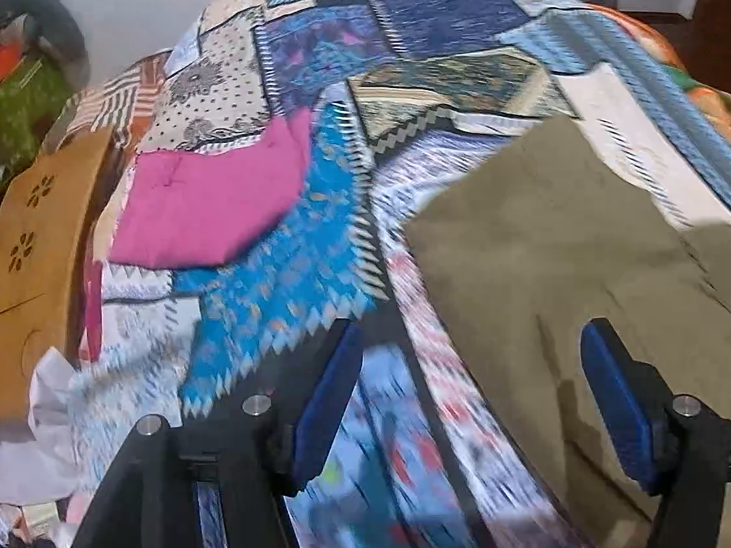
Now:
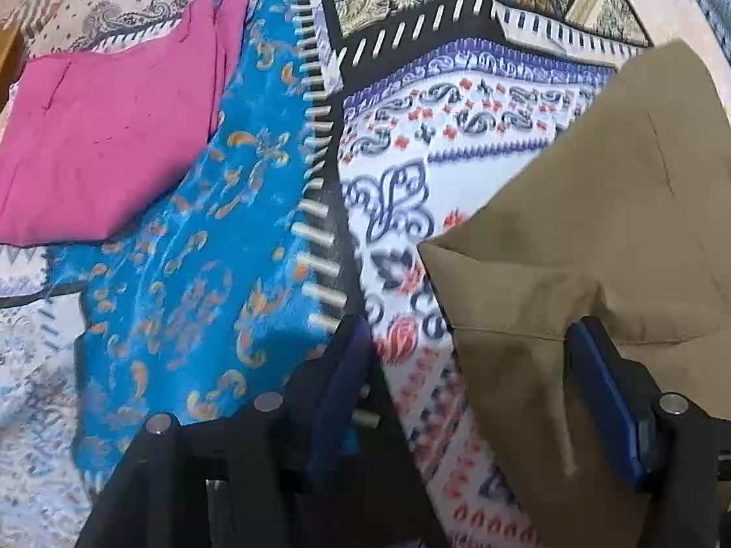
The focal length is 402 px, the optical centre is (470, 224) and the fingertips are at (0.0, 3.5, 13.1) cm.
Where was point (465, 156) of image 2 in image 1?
[432, 185]
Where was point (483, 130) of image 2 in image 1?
[443, 174]
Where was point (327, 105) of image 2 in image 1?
[367, 175]
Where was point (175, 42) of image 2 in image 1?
[265, 147]
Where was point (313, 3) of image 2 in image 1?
[352, 122]
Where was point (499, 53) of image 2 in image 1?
[455, 137]
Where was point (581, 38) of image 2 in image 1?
[515, 122]
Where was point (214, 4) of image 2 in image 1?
[286, 124]
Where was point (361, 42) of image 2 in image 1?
[382, 141]
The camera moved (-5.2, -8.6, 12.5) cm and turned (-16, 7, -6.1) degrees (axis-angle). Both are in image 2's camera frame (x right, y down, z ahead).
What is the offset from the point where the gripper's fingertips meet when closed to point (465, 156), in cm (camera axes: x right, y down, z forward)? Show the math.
In image 1: (432, 185)
Lens distortion: small
Without the rotation = (432, 185) rotated by (16, -7, 6.1) degrees = (388, 56)
Parallax in y = 56 − 156 = -100 px
Pixels from centre = 56 − 224 = -168 px
Depth = (focal length × move down − pixels from centre × move ahead) ÷ parallax = (402 × (-8.6) − (-168) × 12.5) ÷ (-100) = (-3457.2 − (-2100)) ÷ (-100) = -1357.2 ÷ (-100) = 13.6 cm
Right of the camera = (x − centre x) × depth ÷ focal length = (465 − 470) × 13.6 ÷ 402 = -0.2 cm
Down from the camera = (y − centre y) × depth ÷ focal length = (156 − 224) × 13.6 ÷ 402 = -2.3 cm
From the fingertips = (right, down, depth) − fingertips = (-0.2, -2.3, 13.6) − (0.0, 3.5, 13.1) = (-0.2, -5.8, 0.5) cm
Would closing now pinch that exact spot? no
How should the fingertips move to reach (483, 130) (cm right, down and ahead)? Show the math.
In image 1: (443, 174)
Lens distortion: small
Without the rotation = (443, 174) rotated by (16, -7, 6.1) degrees = (401, 45)
Parallax in y = 45 − 130 = -85 px
Pixels from centre = 45 − 224 = -179 px
Depth = (focal length × move down − pixels from centre × move ahead) ÷ parallax = (402 × (-8.6) − (-179) × 12.5) ÷ (-85) = (-3457.2 − (-2237.5)) ÷ (-85) = -1219.7 ÷ (-85) = 14.3 cm
Right of the camera = (x − centre x) × depth ÷ focal length = (483 − 470) × 14.3 ÷ 402 = 0.5 cm
Down from the camera = (y − centre y) × depth ÷ focal length = (130 − 224) × 14.3 ÷ 402 = -3.3 cm
From the fingertips = (right, down, depth) − fingertips = (0.5, -3.3, 14.3) − (0.0, 3.5, 13.1) = (0.5, -6.8, 1.2) cm
Would closing now pinch that exact spot? no
